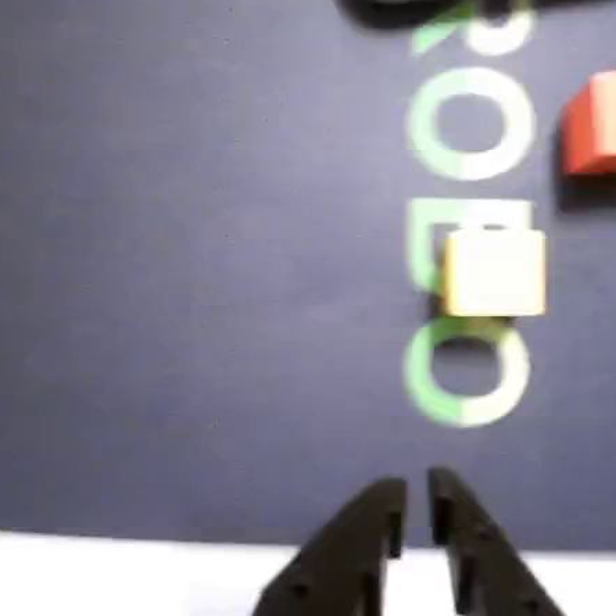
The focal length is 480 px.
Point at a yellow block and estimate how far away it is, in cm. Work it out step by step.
Pixel: (495, 268)
Edge pixels: (494, 231), (494, 317)
Span in pixels = 317 − 231 = 86 px
Physical span ≈ 2.7 cm
Depth = focal length × physical span ÷ span in pixels = 480 × 2.7 ÷ 86 = 15.1 cm
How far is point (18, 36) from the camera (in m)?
0.17
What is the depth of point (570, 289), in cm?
16.9
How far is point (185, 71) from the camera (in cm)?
16.9
